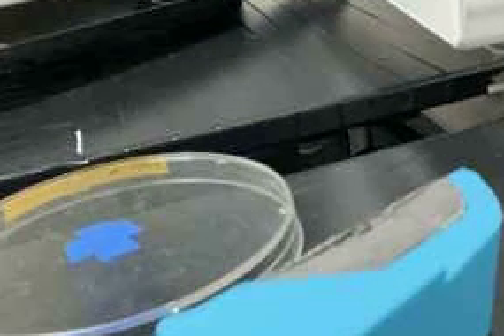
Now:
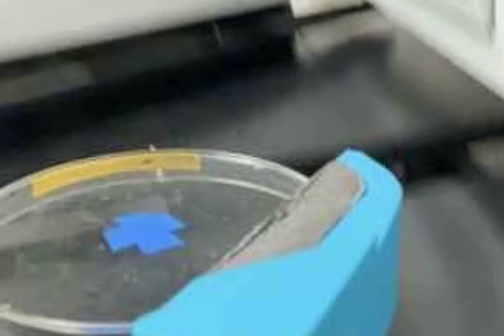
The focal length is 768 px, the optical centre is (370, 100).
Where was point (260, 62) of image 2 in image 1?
[202, 22]
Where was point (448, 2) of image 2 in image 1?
out of view
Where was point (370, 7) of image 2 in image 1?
out of view
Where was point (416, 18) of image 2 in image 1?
out of view
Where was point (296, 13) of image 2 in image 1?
out of view
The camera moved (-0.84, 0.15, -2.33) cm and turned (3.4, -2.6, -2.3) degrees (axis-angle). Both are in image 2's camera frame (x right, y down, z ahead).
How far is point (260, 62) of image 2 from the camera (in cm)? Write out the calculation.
Match in image 1: (202, 22)
Lens distortion: small
Without the rotation = (202, 22) rotated by (-3.4, 2.6, 2.3) degrees = (241, 62)
Disparity in x = 241 - 260 = -19 px
Pixels from centre = 241 - 370 = -129 px
Depth = (focal length × move right - pixels from centre × move ahead) / disparity = (768 × (-0.84) - (-129) × (-2.33)) / (-19) = (-645.12 - 300.57) / (-19) = -945.69 / (-19) = 49.8 cm
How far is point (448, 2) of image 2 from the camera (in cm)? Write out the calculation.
Match in image 1: out of view, so can't triangulate
Depth ≈ 33.5 cm
